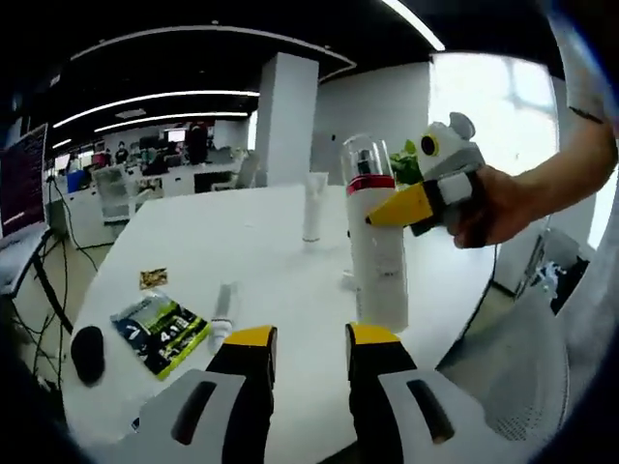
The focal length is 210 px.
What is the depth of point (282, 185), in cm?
304.7
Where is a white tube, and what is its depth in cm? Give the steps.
Pixel: (314, 206)
Opposite edges: (310, 242), (317, 172)
Span in pixels = sqrt((317 - 310)**2 + (242 - 172)**2) = 70 px
True span ~ 15.7 cm
Distance from the camera = focal length * true span / span in pixels = 210 * 15.7 / 70 = 47.1 cm
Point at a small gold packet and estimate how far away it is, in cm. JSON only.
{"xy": [153, 278], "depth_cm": 30.5}
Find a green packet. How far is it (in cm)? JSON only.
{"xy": [160, 329], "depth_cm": 20.5}
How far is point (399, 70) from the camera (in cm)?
210.3
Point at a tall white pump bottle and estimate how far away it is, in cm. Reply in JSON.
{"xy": [378, 259], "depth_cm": 14.4}
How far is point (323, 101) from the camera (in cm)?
348.4
